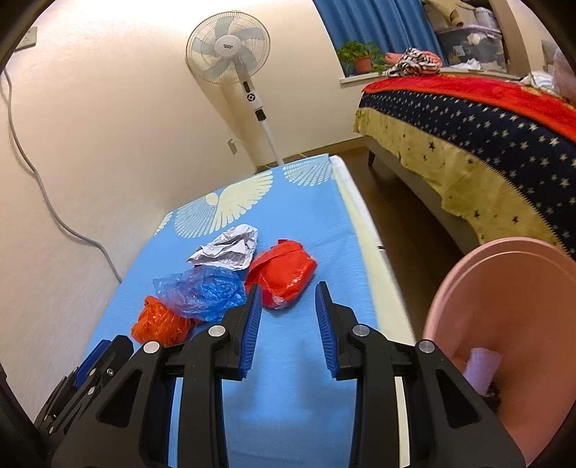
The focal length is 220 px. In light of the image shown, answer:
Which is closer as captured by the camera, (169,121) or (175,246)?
(175,246)

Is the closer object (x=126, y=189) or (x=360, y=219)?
(x=360, y=219)

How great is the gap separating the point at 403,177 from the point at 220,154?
2.759 feet

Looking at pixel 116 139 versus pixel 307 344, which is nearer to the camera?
pixel 307 344

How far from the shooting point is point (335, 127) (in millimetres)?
1344

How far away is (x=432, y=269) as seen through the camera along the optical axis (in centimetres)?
57.8

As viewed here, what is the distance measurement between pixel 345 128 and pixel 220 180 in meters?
0.938

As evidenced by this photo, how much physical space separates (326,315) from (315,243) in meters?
0.171

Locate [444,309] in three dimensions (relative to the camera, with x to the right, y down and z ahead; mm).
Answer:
(140, 65, 155)

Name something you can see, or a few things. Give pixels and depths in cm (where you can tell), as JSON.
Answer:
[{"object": "blue bag", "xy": [202, 292], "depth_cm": 20.4}, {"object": "pink bin", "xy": [504, 324]}, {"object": "red wad", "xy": [283, 274], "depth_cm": 20.7}, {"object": "standing fan", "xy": [234, 54], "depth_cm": 80.3}, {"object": "star-patterned cover", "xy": [468, 122]}]

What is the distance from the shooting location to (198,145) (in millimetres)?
827

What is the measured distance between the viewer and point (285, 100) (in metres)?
1.233

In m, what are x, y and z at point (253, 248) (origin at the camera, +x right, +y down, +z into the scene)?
(-0.043, 0.015, 0.279)

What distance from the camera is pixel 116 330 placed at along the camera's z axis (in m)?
0.254

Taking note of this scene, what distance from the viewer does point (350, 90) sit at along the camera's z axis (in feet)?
3.903

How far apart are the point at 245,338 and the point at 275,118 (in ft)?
4.825

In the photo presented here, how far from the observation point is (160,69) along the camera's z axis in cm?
58.8

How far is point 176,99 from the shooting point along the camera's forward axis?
2.295 feet
